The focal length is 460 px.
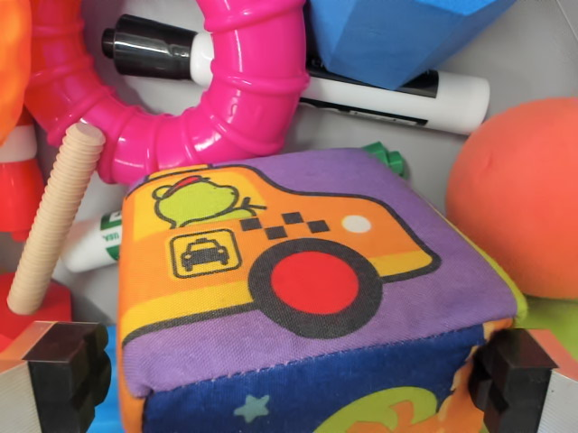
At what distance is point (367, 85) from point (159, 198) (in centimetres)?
7.4

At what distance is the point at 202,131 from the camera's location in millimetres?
133

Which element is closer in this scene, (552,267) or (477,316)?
(477,316)

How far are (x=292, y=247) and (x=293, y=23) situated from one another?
6.1 cm

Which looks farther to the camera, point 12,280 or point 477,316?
point 12,280

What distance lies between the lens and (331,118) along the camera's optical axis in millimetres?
158

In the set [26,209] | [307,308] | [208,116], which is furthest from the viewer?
[26,209]

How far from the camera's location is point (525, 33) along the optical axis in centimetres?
14.6

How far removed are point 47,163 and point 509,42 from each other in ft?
0.535

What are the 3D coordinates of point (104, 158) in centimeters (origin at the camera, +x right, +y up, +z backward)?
(-6.0, 1.8, -14.3)

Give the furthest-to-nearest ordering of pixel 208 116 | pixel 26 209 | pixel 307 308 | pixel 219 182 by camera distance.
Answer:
pixel 26 209, pixel 208 116, pixel 219 182, pixel 307 308

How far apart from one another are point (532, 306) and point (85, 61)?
0.162 meters

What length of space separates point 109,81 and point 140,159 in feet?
0.121

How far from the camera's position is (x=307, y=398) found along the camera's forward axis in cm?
7.7

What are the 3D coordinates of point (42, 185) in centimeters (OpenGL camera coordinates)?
(-9.0, 1.1, -16.3)

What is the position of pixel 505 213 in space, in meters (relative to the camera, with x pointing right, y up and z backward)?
(0.057, 0.001, -0.125)

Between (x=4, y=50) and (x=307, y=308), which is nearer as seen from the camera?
(x=307, y=308)

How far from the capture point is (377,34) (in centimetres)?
11.1

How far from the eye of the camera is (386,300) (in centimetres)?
8.5

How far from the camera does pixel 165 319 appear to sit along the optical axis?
8.1 cm

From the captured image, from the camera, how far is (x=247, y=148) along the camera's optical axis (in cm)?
13.2

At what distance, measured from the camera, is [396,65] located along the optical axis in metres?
0.125

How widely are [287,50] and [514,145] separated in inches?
2.60
